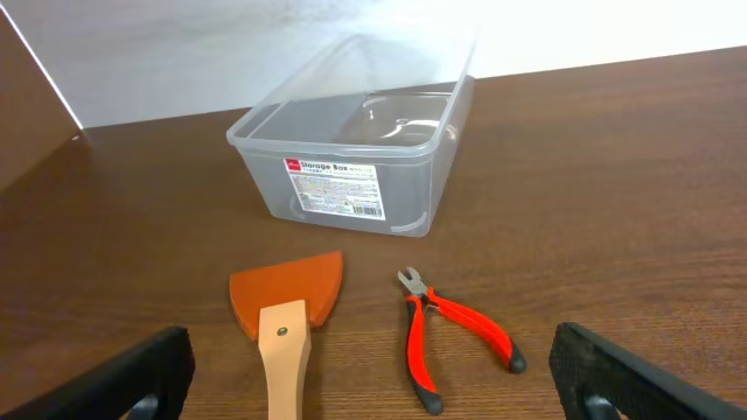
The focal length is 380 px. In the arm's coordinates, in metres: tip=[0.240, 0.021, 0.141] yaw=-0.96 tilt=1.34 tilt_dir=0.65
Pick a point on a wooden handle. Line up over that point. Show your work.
Wooden handle: at (286, 315)
Where the gripper would land: below the picture
Error right in the picture ≈ -0.084 m
Error up in the picture ≈ 0.112 m
Picture right, in the arm's axes = (cos(yaw), sin(yaw)) = (cos(-0.96), sin(-0.96)) = (0.574, -0.819)
Picture up, in the arm's axes = (-sin(yaw), cos(yaw)) = (0.819, 0.574)
Move = error right * picture right + error up * picture up = -0.084 * (0.574, -0.819) + 0.112 * (0.819, 0.574) = (0.044, 0.133) m
Goal = tip + move = (0.240, 0.021) + (0.044, 0.133) = (0.284, 0.154) m
Distance to move = sqrt(0.044^2 + 0.133^2) = 0.140 m
Lined up before moving (within 0.02 m)? 0.140 >= 0.02, so no
